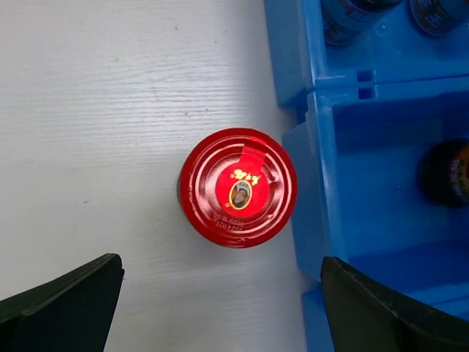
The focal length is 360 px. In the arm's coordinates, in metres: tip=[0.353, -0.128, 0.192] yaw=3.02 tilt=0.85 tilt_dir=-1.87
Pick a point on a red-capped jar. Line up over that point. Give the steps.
Red-capped jar: pixel (237, 187)
Spot straight below the gripper: (188, 232)
Error right in the picture ≈ 0.017 m
Error up in the picture ≈ 0.033 m
Picture right, in the arm's axes = (cos(yaw), sin(yaw)) = (cos(3.02), sin(3.02)) = (-0.993, 0.121)
Picture up, in the arm's axes = (-sin(yaw), cos(yaw)) = (-0.121, -0.993)
Move = error right × picture right + error up × picture up = 0.017 × (-0.993, 0.121) + 0.033 × (-0.121, -0.993) = (-0.021, -0.031) m
New position = tip + move = (0.353, -0.128) + (-0.021, -0.031) = (0.332, -0.159) m
Distance to move = √((-0.021)² + (-0.031)²) = 0.037 m
Lined up already (within 0.02 m)? 0.037 ≥ 0.02, so no
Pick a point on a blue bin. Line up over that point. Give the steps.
Blue bin: pixel (392, 52)
Spot straight below the gripper: (188, 232)
Error right in the picture ≈ 0.194 m
Error up in the picture ≈ 0.171 m
Picture right, in the arm's axes = (cos(yaw), sin(yaw)) = (cos(3.02), sin(3.02)) = (-0.993, 0.121)
Picture up, in the arm's axes = (-sin(yaw), cos(yaw)) = (-0.121, -0.993)
Move = error right × picture right + error up × picture up = 0.194 × (-0.993, 0.121) + 0.171 × (-0.121, -0.993) = (-0.213, -0.146) m
New position = tip + move = (0.353, -0.128) + (-0.213, -0.146) = (0.140, -0.274) m
Distance to move = √((-0.213)² + (-0.146)²) = 0.258 m
Lined up already (within 0.02 m)? 0.258 ≥ 0.02, so no
